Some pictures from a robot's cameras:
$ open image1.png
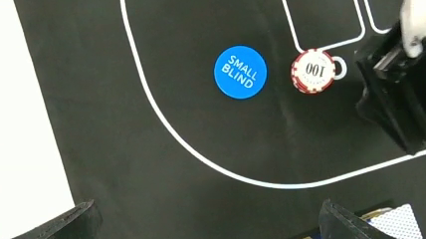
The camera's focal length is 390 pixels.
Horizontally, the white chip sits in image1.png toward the right.
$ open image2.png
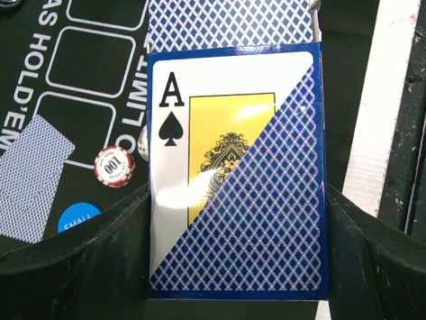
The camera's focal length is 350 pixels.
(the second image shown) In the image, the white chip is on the left.
